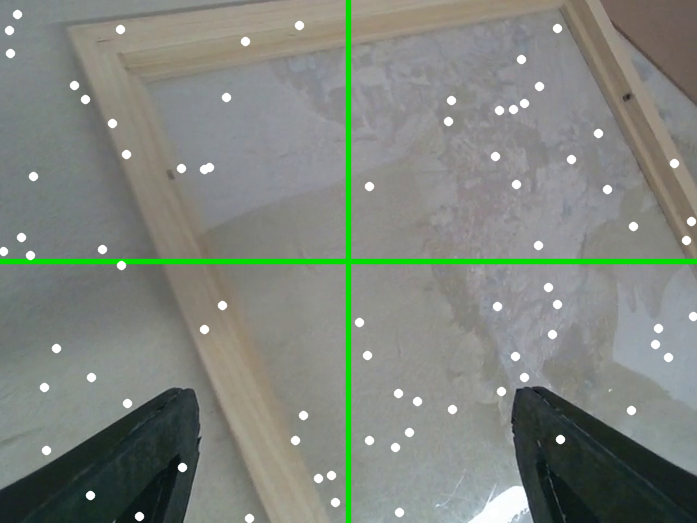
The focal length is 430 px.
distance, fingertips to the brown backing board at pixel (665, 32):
428 millimeters
